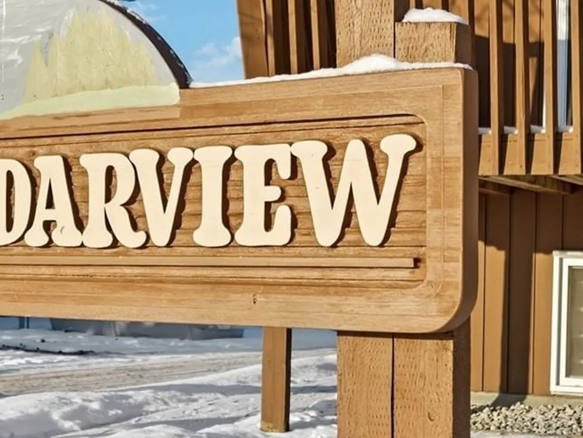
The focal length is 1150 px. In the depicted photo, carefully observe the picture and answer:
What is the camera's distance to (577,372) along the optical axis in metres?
8.98

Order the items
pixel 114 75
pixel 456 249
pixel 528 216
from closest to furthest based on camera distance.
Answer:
pixel 456 249
pixel 114 75
pixel 528 216

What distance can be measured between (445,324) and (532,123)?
4.04 meters

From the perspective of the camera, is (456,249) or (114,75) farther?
(114,75)

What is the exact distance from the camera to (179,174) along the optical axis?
3.52 metres

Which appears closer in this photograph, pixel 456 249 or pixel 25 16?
pixel 456 249

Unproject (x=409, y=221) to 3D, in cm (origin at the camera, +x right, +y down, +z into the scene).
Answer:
(31, 1, 318)

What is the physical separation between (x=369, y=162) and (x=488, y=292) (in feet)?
19.9

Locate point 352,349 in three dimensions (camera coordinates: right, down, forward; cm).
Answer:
(16, 36, 326)

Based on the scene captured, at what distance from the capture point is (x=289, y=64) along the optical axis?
23.0 ft

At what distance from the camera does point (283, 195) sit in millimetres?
3366

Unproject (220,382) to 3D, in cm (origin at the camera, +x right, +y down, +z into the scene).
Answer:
(-79, 182, 1287)

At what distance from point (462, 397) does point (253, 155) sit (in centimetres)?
90

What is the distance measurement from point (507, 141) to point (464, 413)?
384 cm

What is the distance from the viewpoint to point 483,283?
359 inches

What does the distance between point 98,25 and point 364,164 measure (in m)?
1.08

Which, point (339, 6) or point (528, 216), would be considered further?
point (528, 216)

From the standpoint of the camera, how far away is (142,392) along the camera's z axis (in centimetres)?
1125

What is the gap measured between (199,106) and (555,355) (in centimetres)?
600

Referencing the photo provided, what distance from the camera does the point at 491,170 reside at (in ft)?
22.6

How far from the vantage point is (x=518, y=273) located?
9051 mm

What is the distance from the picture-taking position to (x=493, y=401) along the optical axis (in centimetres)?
900

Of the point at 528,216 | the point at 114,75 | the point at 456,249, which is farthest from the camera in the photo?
the point at 528,216
